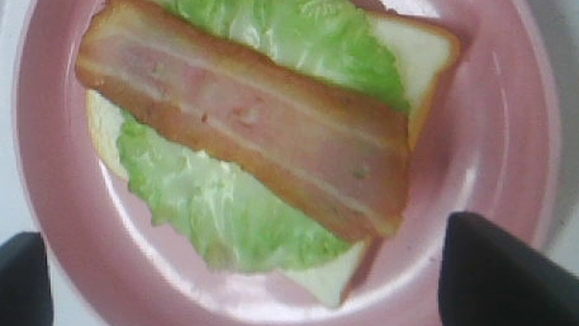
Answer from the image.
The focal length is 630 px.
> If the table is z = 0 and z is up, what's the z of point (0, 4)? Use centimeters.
0.0
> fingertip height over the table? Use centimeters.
13.4
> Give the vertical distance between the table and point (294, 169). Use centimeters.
3.3
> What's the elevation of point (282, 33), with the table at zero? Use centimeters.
3.1
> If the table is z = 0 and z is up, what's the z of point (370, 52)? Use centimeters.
2.9
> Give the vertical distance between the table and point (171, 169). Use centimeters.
3.1
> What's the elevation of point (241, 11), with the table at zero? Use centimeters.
3.1
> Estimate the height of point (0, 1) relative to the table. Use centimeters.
0.0
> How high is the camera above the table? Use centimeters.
23.9
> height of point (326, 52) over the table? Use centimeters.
3.1
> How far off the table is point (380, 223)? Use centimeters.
3.5
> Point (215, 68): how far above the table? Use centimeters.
3.3
